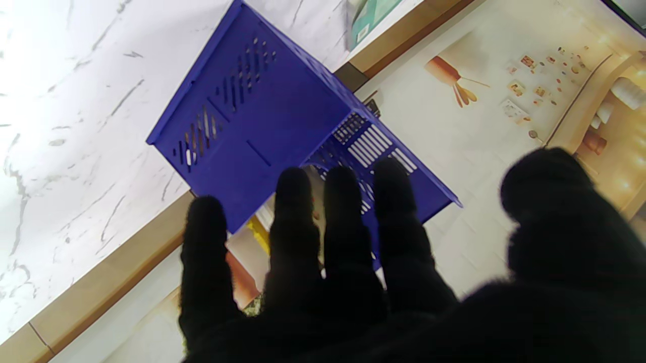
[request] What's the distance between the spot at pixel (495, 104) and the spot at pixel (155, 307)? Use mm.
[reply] 878 mm
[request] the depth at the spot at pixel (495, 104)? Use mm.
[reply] 624 mm
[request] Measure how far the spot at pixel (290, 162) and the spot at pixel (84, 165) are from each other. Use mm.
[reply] 181 mm
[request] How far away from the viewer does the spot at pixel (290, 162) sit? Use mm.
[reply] 231 mm
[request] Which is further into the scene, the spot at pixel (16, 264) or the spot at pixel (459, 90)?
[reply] The spot at pixel (459, 90)
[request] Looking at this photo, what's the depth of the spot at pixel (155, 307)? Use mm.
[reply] 585 mm
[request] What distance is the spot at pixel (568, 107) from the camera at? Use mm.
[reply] 619 mm
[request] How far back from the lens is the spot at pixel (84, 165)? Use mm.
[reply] 237 mm
